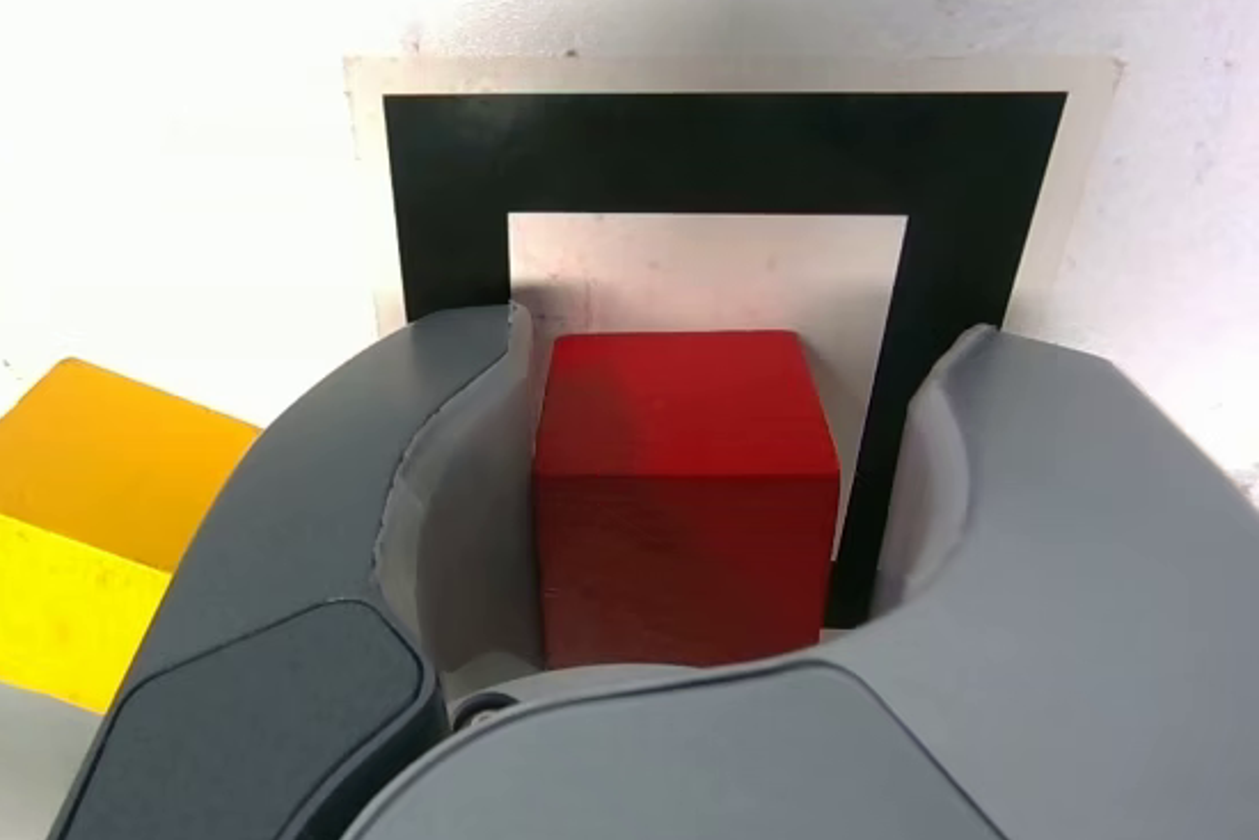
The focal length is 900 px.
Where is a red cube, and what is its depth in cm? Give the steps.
Location: (685, 490)
Endpoints: (534, 500), (838, 496)
Span in pixels = sqrt((838 - 534)**2 + (500 - 496)**2) = 304 px
Actual span ~ 4.0 cm
Depth = focal length * actual span / span in pixels = 900 * 4.0 / 304 = 11.8 cm
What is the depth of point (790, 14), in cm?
12.2
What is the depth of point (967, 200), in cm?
13.3
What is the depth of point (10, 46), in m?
0.135
